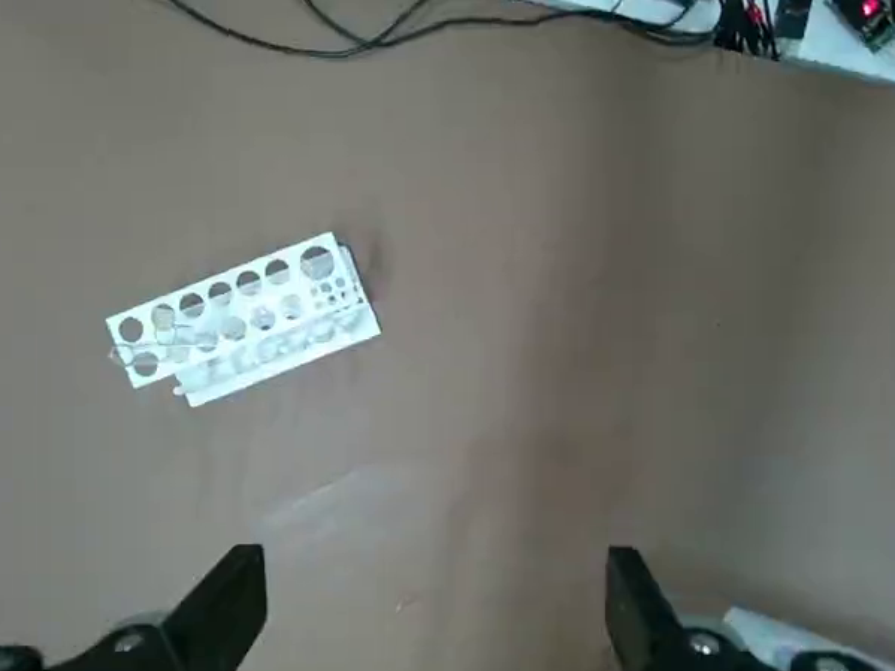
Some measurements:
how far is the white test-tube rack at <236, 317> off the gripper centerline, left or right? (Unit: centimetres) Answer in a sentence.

Seen from the wrist camera, the white test-tube rack at <236, 317> is offset from the fingertips by 21.0 centimetres left.

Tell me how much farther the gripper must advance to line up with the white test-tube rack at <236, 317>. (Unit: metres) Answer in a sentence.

Along the gripper's pointing direction, the white test-tube rack at <236, 317> lies ahead of the fingertips by 0.374 metres.

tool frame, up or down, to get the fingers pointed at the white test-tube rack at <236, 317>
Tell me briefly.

It's up in the gripper's frame.

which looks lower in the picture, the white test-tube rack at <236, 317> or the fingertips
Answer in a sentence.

In the picture, the fingertips appear lower than the white test-tube rack at <236, 317>.

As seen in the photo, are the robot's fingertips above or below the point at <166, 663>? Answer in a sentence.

In the photo, the robot's fingertips are above the point at <166, 663>.

